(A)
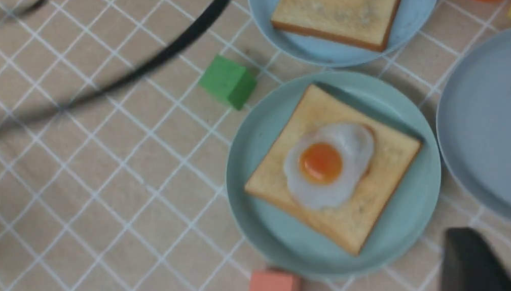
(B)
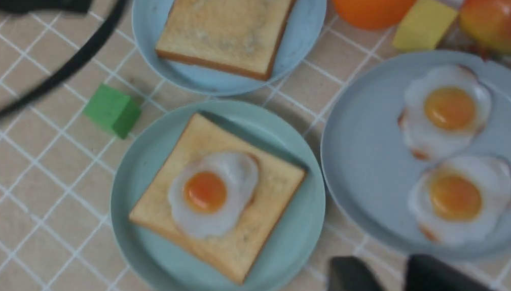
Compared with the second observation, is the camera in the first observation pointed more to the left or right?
left
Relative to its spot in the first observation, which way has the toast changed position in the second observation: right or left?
left
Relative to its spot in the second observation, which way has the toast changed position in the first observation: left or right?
right
